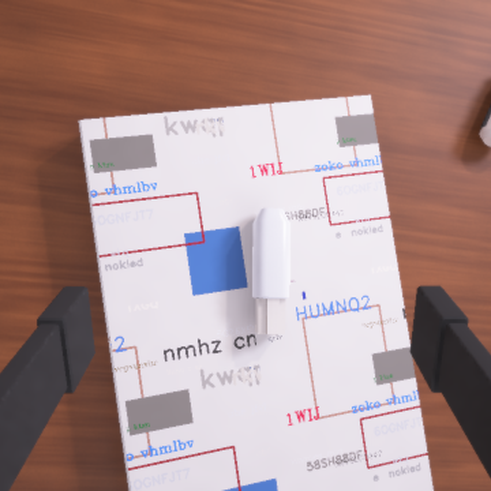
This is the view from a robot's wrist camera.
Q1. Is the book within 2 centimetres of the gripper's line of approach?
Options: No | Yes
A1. No

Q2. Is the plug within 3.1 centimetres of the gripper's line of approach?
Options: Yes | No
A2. Yes

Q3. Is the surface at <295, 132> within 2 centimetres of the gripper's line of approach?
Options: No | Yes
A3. No

